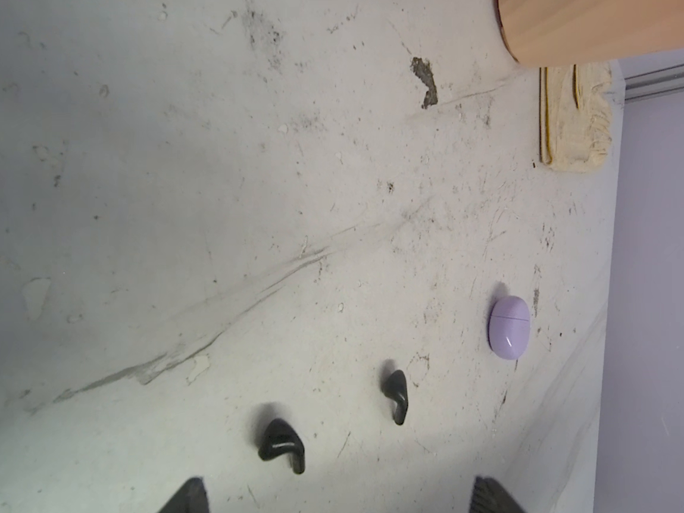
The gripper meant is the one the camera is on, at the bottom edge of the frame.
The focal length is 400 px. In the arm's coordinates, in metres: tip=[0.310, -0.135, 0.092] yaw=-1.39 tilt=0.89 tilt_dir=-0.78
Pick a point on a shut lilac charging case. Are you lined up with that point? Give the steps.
Shut lilac charging case: pixel (509, 327)
Going straight down, the gripper lands at: (189, 421)
Error right in the picture: about 0.253 m
Error up in the picture: about 0.010 m
Picture right, in the arm's axes = (cos(yaw), sin(yaw)) = (cos(-1.39), sin(-1.39)) = (0.180, -0.984)
Picture up, in the arm's axes = (-sin(yaw), cos(yaw)) = (0.984, 0.180)
Move = error right * picture right + error up * picture up = 0.253 * (0.180, -0.984) + 0.010 * (0.984, 0.180) = (0.055, -0.247) m
New position = tip + move = (0.310, -0.135) + (0.055, -0.247) = (0.365, -0.382) m
Distance to move = sqrt(0.055^2 + (-0.247)^2) = 0.253 m
Lined up (within 0.02 m)? 0.253 >= 0.02, so no
